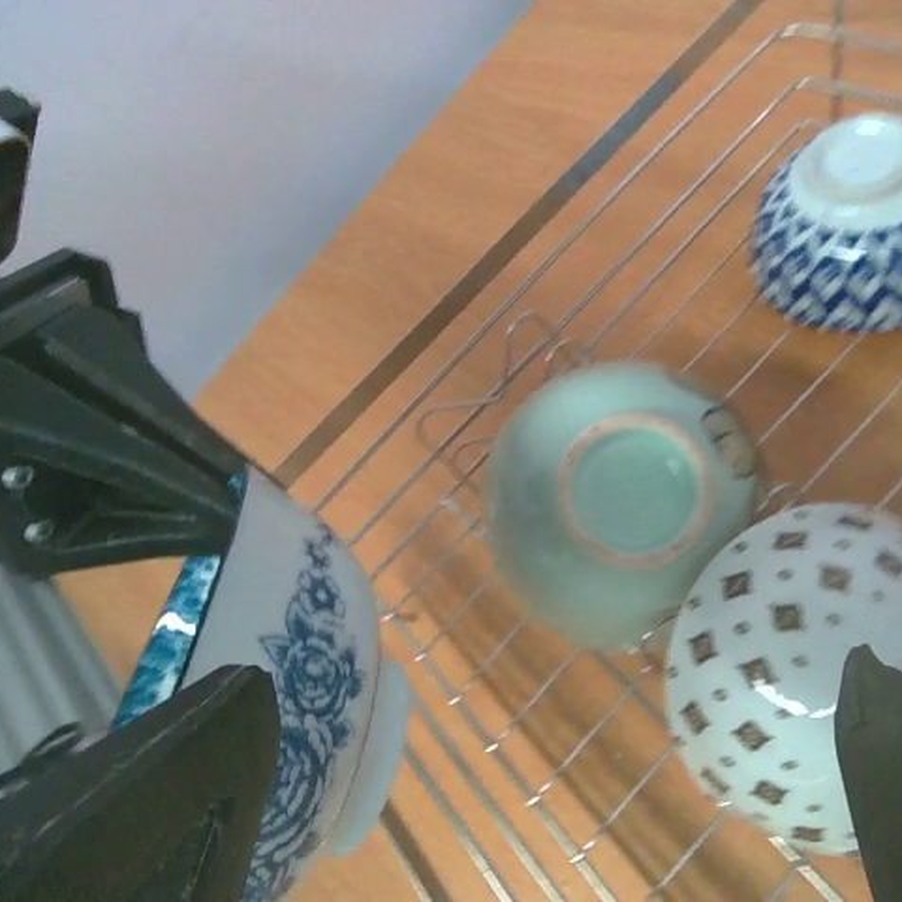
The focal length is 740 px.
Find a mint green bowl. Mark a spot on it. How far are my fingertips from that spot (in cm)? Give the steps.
Where the fingertips would meet: at (557, 707), depth: about 9.5 cm
Mint green bowl: at (622, 478), depth: about 25.3 cm
Forward = object depth - fingertip depth = 25.3 - 9.5 = 15.8 cm
Right of the fingertips: about 2.3 cm
Down from the fingertips: about -2.3 cm
Total distance = sqrt(forward^2 + right^2 + down^2) = sqrt(15.8^2 + 2.3^2 + (-2.3)^2) = 16.1 cm
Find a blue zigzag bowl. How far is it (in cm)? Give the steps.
Pixel: (878, 217)
Edges: (873, 113), (873, 329)
Span in pixels = 329 - 113 = 216 px
True span: about 9.8 cm
Distance from the camera = focal length * true span / span in pixels = 740 * 9.8 / 216 = 33.6 cm
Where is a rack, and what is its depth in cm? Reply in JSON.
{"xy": [547, 769], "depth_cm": 33.8}
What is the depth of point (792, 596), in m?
0.218
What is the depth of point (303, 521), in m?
0.157
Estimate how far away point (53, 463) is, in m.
0.185
